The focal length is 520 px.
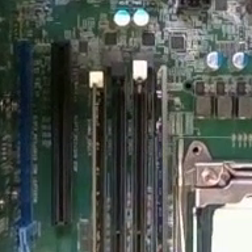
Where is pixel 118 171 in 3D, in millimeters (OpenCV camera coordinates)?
(-4, 22, 257)

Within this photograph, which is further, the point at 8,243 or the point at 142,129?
the point at 142,129

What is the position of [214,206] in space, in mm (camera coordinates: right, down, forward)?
(44, 40, 255)

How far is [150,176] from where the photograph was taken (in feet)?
0.844

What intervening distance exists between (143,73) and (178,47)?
2.9 centimetres

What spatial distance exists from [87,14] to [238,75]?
0.082m

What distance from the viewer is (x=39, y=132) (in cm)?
26.1

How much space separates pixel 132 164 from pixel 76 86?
0.158 ft

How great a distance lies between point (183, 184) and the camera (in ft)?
0.848

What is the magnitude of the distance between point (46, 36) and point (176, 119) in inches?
3.07

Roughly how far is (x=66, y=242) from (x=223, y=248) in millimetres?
79

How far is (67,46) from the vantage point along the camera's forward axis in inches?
10.08

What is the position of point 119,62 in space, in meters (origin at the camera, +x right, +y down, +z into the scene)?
(-0.003, -0.030, 0.245)

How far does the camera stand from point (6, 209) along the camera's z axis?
22.5 centimetres

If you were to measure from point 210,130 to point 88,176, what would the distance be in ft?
0.215

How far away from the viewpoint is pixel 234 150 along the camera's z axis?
0.260 m

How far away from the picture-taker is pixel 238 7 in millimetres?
259

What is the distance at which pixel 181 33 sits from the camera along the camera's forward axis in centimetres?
26.0

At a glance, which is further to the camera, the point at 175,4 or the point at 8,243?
the point at 175,4

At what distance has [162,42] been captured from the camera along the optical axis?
0.260 metres
